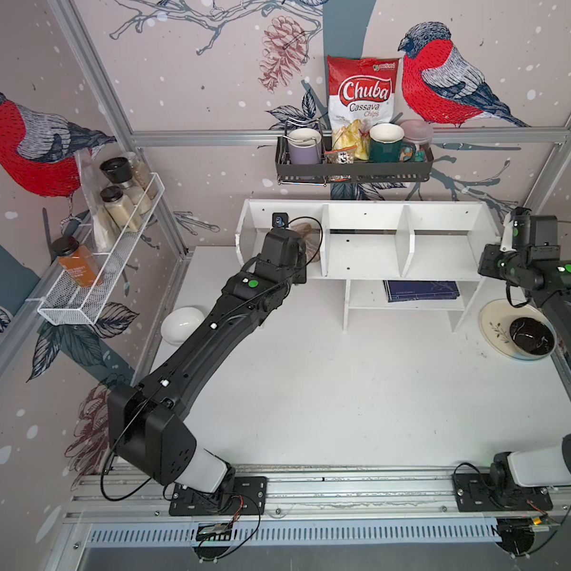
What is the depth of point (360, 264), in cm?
85.2
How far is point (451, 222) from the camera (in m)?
0.869
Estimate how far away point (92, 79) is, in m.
0.811
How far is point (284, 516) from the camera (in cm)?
72.3
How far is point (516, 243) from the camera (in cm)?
60.6
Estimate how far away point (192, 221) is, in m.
1.198
